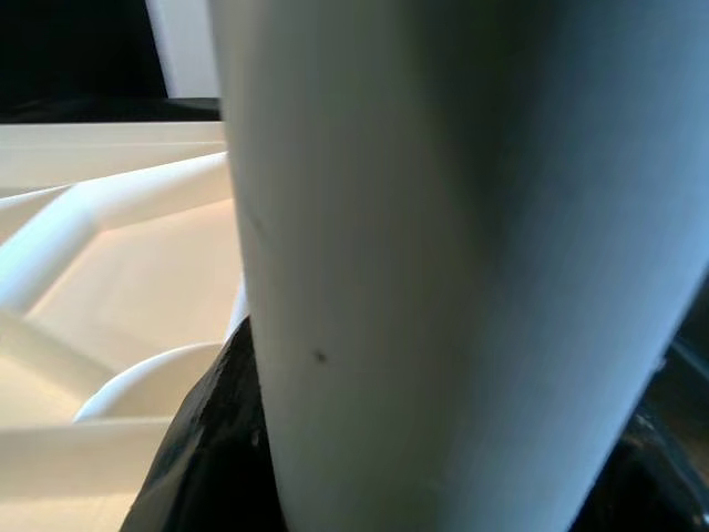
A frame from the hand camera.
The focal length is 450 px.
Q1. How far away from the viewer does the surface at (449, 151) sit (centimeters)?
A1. 4.3 centimeters

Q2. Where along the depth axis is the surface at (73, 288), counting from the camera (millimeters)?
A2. 202 millimeters

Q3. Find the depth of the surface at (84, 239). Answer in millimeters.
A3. 238 millimeters

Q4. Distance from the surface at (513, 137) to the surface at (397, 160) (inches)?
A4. 0.4 inches

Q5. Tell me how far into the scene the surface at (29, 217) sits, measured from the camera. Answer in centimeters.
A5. 24.0 centimeters

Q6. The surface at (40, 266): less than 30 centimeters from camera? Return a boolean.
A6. true

